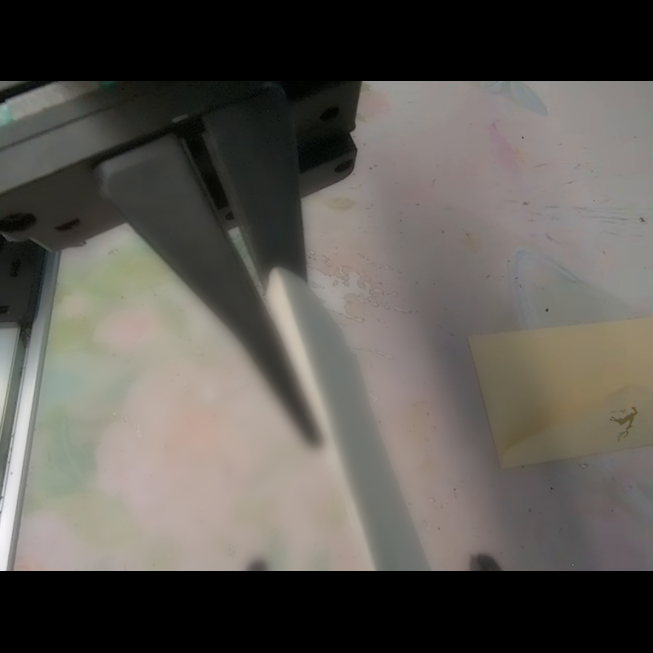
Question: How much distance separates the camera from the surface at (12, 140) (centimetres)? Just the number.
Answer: 10.6

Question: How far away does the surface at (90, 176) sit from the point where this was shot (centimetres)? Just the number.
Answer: 11.6

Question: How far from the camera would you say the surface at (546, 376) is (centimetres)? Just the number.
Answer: 42.0

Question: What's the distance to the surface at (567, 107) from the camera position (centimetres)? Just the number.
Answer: 56.4

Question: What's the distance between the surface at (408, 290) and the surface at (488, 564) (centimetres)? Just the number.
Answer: 36.7

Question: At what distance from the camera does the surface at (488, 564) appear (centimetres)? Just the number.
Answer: 8.7

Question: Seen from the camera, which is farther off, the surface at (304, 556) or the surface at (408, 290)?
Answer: surface at (408, 290)

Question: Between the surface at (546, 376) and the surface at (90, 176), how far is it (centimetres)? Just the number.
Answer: 40.3

